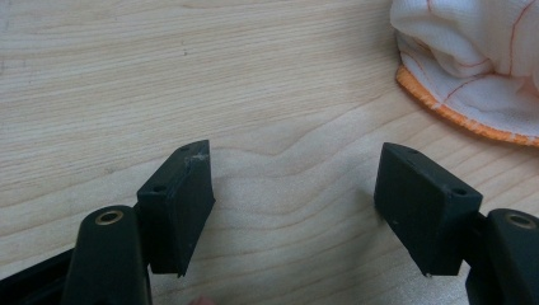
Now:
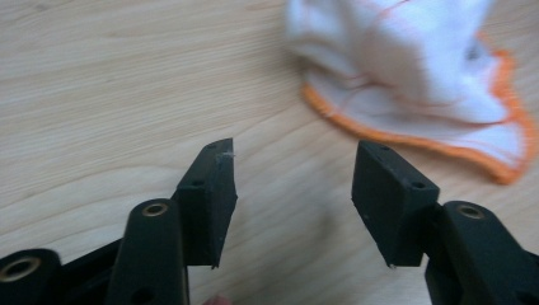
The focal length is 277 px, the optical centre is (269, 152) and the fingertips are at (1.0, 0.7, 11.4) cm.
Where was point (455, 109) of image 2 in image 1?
out of view
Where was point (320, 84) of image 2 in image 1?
[420, 71]
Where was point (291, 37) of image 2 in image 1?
[400, 14]
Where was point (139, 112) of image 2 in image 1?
[218, 90]
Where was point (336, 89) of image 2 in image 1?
[443, 77]
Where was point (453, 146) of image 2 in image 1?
out of view
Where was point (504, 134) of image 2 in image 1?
out of view
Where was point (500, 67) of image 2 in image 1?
out of view
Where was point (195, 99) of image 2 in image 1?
[278, 79]
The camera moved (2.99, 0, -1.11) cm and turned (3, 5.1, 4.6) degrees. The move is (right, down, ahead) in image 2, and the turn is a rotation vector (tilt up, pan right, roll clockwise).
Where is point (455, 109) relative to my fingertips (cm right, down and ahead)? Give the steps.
Same point in image 1: out of view, so can't triangulate
Estimated depth ≈ 12.1 cm
Right of the camera = (x - centre x) × depth / focal length = (455 - 269) × 12.1 / 277 = 8.1 cm
Down from the camera = (y - centre y) × depth / focal length = (109 - 152) × 12.1 / 277 = -1.9 cm
From the fingertips = (right, down, depth) - fingertips = (8.1, -1.9, 12.1) - (1.0, 0.7, 11.4) = (7.1, -2.6, 0.7) cm
Between the fingers? no
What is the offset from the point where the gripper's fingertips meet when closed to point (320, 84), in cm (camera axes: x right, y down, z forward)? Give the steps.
Same point in image 1: (420, 71)
Lens distortion: small
With the camera's turn undone = (420, 71) rotated by (-3, -5.1, -4.6) degrees = (382, 79)
Parallax in x = 382 - 320 = 62 px
Pixels from centre = 382 - 269 = 113 px
Depth = (focal length × move right - pixels from centre × move ahead) / parallax = (277 × 2.99 - 113 × (-1.11)) / 62 = (828.23 - (-125.43)) / 62 = 953.66 / 62 = 15.4 cm
Right of the camera = (x - centre x) × depth / focal length = (320 - 269) × 15.4 / 277 = 2.8 cm
Down from the camera = (y - centre y) × depth / focal length = (84 - 152) × 15.4 / 277 = -3.8 cm
From the fingertips = (right, down, depth) - fingertips = (2.8, -3.8, 15.4) - (1.0, 0.7, 11.4) = (1.8, -4.5, 4.0) cm
Between the fingers? no
